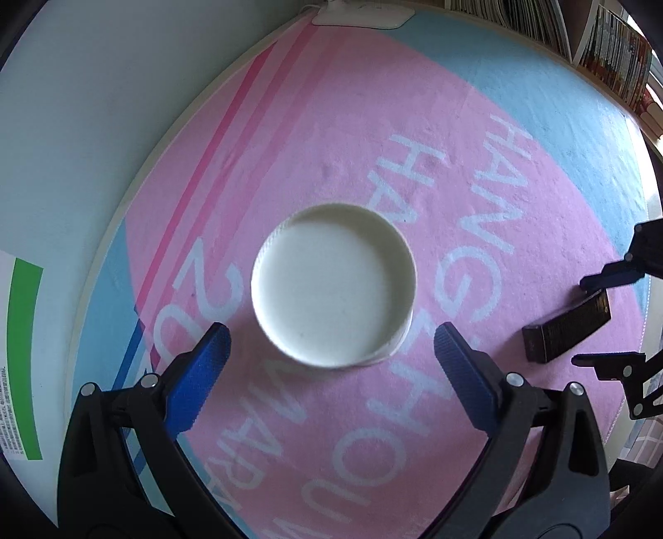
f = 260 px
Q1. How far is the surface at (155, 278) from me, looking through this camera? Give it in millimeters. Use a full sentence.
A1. The surface at (155, 278) lies at roughly 195 millimeters from the camera.

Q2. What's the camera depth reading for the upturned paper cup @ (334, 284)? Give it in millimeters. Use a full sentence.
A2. In camera coordinates, the upturned paper cup @ (334, 284) has a depth of 77 millimeters.

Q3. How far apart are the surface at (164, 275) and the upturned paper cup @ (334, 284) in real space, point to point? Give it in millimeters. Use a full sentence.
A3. The vector from the surface at (164, 275) to the upturned paper cup @ (334, 284) has a length of 191 millimeters.

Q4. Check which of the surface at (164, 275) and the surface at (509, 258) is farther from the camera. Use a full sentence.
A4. Of the surface at (164, 275) and the surface at (509, 258), the more distant from the viewpoint is the surface at (164, 275).

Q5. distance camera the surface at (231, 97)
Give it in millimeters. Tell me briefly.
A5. The depth of the surface at (231, 97) is 248 millimeters.

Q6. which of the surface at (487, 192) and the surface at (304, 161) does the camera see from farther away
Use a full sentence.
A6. Between the surface at (487, 192) and the surface at (304, 161), the greater distance from the camera belongs to the surface at (304, 161).

